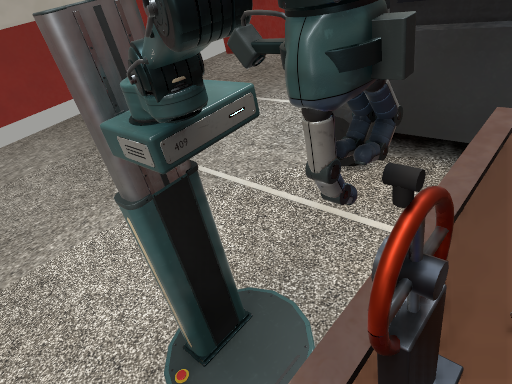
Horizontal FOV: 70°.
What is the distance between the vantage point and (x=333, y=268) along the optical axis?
178.3 centimetres

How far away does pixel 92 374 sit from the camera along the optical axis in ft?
5.111

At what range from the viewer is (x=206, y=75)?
5.494 m

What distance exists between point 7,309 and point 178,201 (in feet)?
5.532

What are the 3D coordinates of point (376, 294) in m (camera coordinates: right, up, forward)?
(0.088, -0.075, 0.265)

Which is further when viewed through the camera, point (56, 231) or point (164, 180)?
point (56, 231)

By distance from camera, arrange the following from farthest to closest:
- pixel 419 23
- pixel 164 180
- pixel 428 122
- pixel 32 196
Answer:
pixel 32 196
pixel 428 122
pixel 419 23
pixel 164 180

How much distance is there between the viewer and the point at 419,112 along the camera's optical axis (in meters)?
2.246

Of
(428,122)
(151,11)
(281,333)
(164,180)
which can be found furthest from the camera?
(428,122)

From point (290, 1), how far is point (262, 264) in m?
1.784

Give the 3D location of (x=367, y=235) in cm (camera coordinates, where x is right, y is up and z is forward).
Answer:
(59.3, -23.1, 192.7)

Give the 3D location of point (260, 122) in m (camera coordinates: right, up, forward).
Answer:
(0.044, 0.675, 3.525)

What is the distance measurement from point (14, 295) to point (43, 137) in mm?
3028

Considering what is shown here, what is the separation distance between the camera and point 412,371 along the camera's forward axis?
1.119 ft

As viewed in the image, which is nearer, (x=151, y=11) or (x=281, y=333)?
(x=151, y=11)

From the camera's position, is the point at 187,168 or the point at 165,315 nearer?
the point at 187,168

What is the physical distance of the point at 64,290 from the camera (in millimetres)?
2049

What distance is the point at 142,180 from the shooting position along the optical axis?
88.2 centimetres

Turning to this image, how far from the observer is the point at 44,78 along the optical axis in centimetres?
561.4

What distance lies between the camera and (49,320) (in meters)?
1.877

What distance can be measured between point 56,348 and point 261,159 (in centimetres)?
182.7

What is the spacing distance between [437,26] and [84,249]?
249.3cm

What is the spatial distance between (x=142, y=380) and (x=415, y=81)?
2.125 meters
